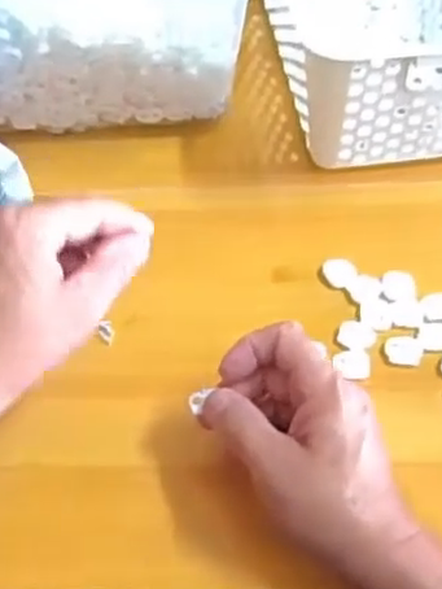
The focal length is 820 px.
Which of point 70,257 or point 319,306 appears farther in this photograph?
point 319,306

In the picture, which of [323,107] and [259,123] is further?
[259,123]

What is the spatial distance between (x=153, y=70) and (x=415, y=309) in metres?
0.252

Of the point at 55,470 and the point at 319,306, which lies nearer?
the point at 55,470

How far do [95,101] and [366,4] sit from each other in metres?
0.273

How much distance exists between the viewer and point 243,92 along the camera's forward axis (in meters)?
0.663

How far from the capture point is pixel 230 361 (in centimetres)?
43.6

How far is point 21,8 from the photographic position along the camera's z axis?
560mm

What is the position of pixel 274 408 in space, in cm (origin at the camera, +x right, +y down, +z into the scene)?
(2.9, 6.3, 45.1)

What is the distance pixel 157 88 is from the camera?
605mm

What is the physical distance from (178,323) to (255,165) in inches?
6.21

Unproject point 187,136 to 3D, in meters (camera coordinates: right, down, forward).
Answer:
(-0.026, -0.119, 0.626)

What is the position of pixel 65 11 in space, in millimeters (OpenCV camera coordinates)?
(-106, -192, 559)

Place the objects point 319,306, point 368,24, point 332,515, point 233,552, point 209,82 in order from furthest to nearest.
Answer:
point 368,24 > point 209,82 > point 319,306 > point 233,552 > point 332,515

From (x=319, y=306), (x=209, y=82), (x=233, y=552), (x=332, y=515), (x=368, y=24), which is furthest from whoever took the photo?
(x=368, y=24)

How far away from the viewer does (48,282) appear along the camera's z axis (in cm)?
37.6

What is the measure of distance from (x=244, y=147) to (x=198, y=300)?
5.73 inches

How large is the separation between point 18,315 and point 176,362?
16.4cm

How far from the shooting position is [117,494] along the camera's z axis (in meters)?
0.459

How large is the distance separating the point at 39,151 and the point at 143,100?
88 millimetres

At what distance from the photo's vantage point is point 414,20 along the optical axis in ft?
2.324

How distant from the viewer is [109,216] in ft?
1.350

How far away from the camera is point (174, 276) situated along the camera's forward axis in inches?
21.98
